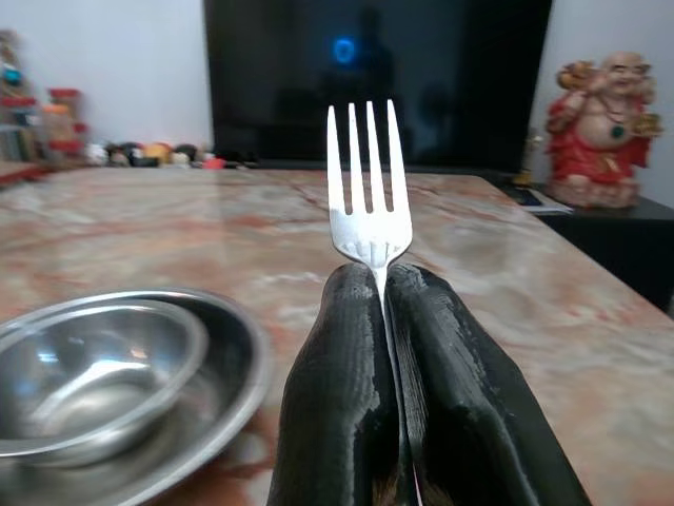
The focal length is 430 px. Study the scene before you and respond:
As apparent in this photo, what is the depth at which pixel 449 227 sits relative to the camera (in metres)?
0.566

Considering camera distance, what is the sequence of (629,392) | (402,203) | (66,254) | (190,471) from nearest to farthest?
(402,203) → (190,471) → (629,392) → (66,254)

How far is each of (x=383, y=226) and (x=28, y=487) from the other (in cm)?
18.3

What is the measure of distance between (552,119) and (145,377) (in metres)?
1.344

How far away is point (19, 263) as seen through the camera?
438mm

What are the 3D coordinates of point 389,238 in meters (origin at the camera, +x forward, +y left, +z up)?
(0.115, -0.014, 0.003)

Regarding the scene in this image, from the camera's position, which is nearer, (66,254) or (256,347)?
(256,347)

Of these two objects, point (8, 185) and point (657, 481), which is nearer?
point (657, 481)

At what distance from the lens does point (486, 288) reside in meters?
0.400

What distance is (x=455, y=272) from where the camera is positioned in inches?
16.94

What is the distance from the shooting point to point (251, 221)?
572 mm

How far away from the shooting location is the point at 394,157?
141mm

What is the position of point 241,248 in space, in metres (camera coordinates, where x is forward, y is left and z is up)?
(0.480, 0.110, 0.000)

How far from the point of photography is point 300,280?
0.405m

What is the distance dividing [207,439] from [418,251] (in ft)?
1.147

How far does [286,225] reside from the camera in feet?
1.839

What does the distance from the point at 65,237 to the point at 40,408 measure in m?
0.346
